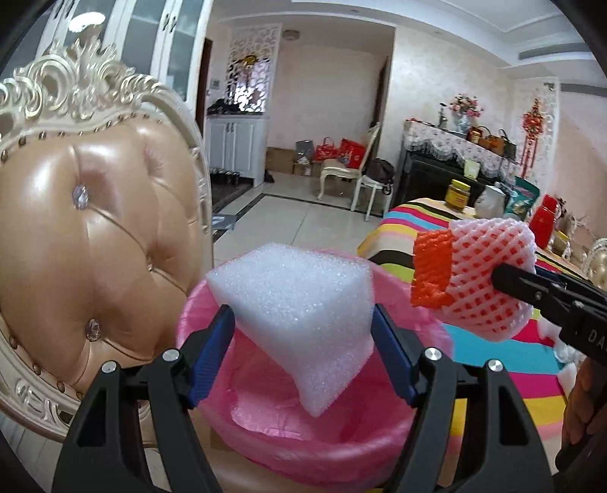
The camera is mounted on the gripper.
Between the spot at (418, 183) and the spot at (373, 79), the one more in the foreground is the spot at (418, 183).
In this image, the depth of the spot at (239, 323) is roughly 0.1 meters.
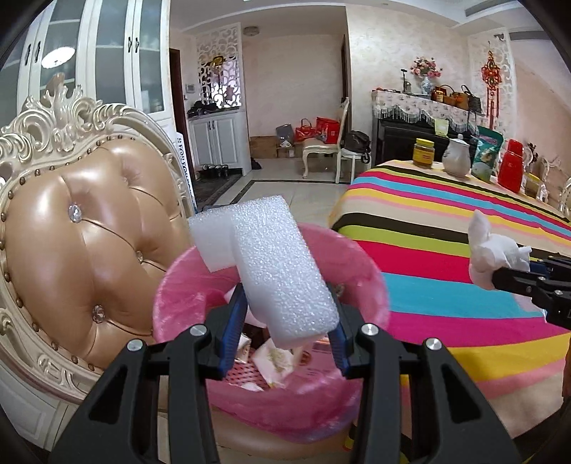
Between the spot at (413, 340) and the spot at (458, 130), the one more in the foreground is the spot at (413, 340).
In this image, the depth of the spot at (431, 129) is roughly 1.9 meters.
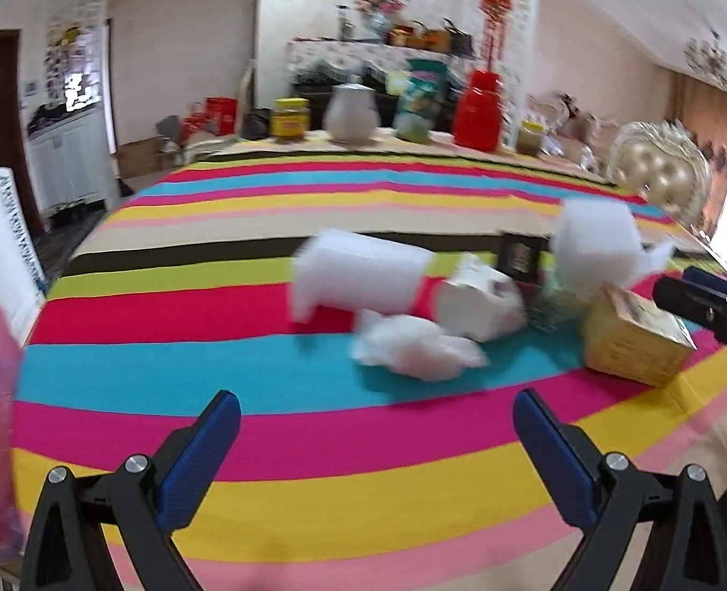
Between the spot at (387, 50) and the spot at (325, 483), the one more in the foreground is the spot at (325, 483).
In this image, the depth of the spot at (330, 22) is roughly 2.0 meters.
